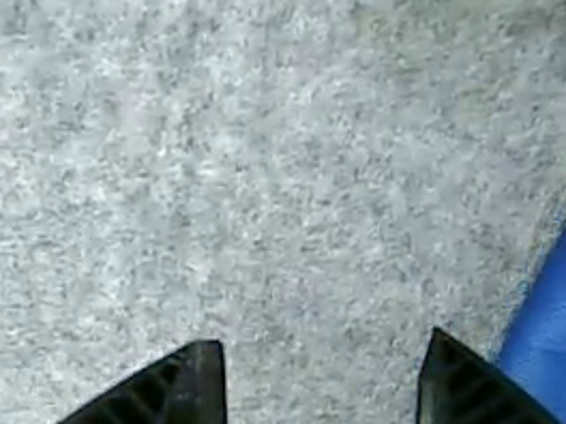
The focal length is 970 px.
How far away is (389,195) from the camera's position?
17.7 centimetres

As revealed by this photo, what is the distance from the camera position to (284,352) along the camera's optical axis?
19.4 cm

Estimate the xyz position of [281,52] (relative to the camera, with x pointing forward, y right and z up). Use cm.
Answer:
(16.2, 0.0, 2.7)

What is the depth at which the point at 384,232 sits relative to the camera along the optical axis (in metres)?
0.18

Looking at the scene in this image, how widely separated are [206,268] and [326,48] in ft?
0.16

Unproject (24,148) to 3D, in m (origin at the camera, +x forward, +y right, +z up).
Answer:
(0.169, -0.045, 0.011)

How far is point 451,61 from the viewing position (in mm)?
164

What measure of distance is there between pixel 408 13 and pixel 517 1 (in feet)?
0.06

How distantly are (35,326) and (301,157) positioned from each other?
6.3 centimetres

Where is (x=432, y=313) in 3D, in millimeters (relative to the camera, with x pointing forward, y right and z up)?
(191, 29, -20)

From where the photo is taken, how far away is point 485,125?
0.559 feet

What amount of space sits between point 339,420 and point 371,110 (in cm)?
7.0

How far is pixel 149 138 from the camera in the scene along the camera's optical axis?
16.9cm

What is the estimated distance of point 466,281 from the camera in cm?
18.7

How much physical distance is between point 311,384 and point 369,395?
0.01 metres

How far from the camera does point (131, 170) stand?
0.564 feet

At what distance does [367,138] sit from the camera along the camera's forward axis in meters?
0.17

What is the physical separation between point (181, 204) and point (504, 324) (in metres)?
0.07
